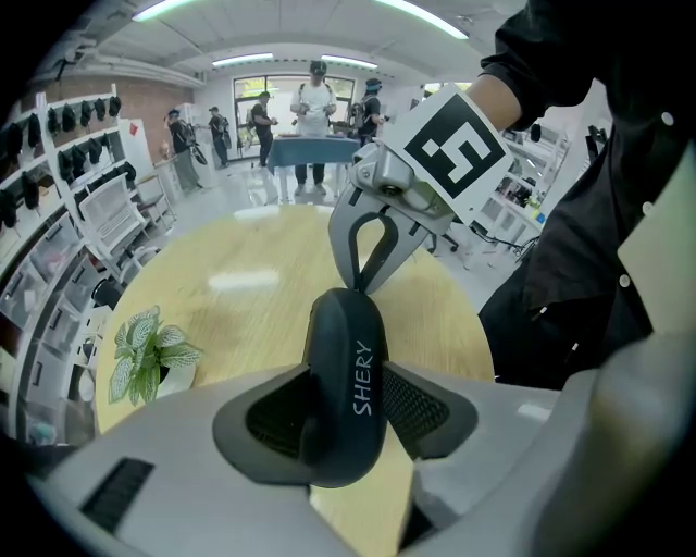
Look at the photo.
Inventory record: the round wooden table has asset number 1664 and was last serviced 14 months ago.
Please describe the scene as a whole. A wide-angle view shows a bright indoor workspace with a round, light wooden table in the foreground, where two grippers meet at a dark object beside a potted plant. A person in dark clothing stands at the right, and shelves holding dark items and clear bins line the left side. Several other people stand in the background, some of them near a table with a blue covering.
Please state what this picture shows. The picture shows a gripper holding a black, elongated object over a round wooden table while a second gripper touches its upper end.
how much further is the spot at [282, 271] than the spot at [299, 331] from the cam
Report lengths in cm. Use a full sentence. Along the optical axis, the spot at [282, 271] is offset behind the spot at [299, 331] by 5 centimetres.
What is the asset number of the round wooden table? The asset number of the round wooden table is 1664.
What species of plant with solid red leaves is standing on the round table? The leaves are green and white, not red; the species is uncertain.
At what distance from the camera does the case at [345, 380] appear? Report lengths in cm. Use a full sentence. From the lens, the case at [345, 380] is about 9 centimetres away.
